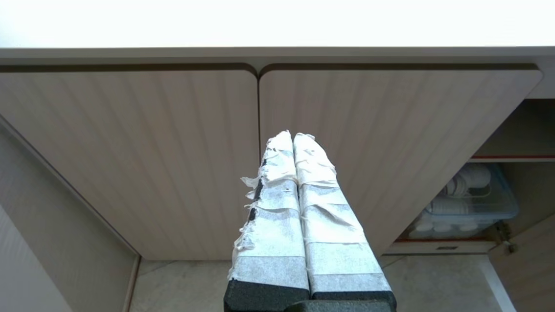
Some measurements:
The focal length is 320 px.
Work out which of the surface at (449, 100) and the surface at (47, 239) is closer to the camera.
Answer:
surface at (449, 100)
Check: the surface at (137, 247) nearer than 60 centimeters to camera? Reply YES or NO.
Answer:
NO
Tell me if the surface at (52, 9) is nearer to the camera than 100 centimeters. Reply YES or NO.
Answer:
YES
Which is at less depth: the surface at (226, 247) or the surface at (283, 76)?
Answer:
surface at (283, 76)
Estimate how far from the lens the surface at (189, 264) is. Report lengths in centimeters.
Answer:
114.2
